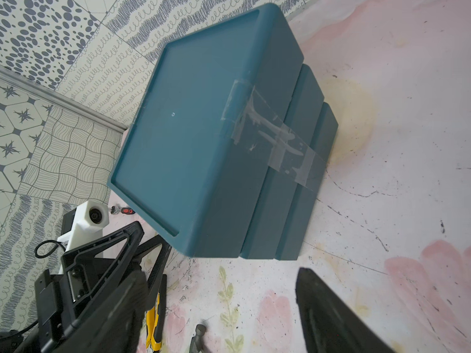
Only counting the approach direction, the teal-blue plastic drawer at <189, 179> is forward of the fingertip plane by 3.5 inches.
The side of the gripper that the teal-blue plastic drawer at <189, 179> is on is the left.
